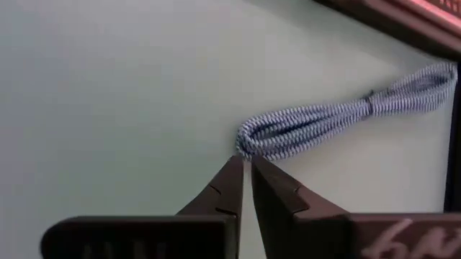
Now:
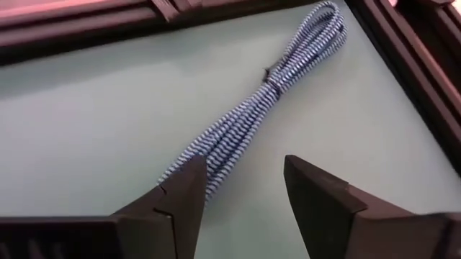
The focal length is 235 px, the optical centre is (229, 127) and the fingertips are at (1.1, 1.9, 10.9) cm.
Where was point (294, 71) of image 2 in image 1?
[391, 106]
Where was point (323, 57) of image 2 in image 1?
[418, 111]
